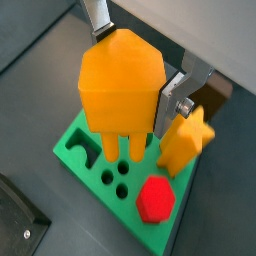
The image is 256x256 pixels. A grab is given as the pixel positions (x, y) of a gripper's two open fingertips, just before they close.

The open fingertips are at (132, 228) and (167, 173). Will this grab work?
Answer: No

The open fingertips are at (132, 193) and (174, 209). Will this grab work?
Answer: Yes

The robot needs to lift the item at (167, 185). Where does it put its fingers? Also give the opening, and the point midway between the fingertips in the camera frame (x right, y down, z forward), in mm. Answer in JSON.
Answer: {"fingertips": [[141, 175], [165, 229]], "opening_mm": 72, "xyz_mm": [45, 88, 250]}

